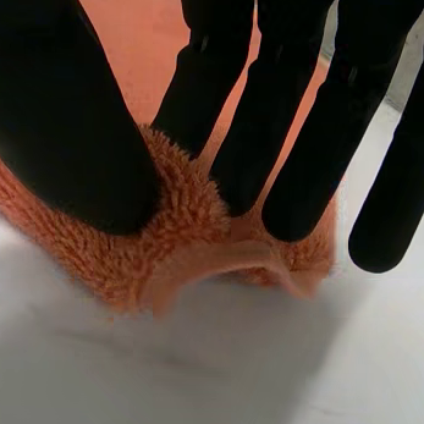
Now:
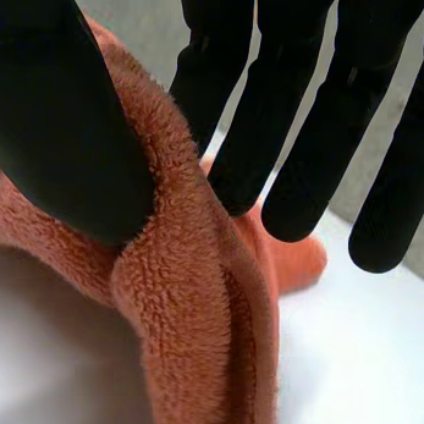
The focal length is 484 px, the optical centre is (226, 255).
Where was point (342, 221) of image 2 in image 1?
hidden
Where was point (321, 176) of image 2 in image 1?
on the gripper
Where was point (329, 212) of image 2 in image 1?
hidden
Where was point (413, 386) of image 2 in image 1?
out of view
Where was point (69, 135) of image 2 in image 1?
on the gripper
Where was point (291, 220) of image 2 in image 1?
on the gripper
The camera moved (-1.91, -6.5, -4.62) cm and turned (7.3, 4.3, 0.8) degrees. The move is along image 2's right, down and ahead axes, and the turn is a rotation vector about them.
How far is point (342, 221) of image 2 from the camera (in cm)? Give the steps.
Same point in image 1: hidden, so can't triangulate
Estimated depth ≈ 62.0 cm
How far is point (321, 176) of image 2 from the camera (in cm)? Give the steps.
Same point in image 1: it moves with the camera, so can't triangulate
Estimated depth ≈ 13.4 cm
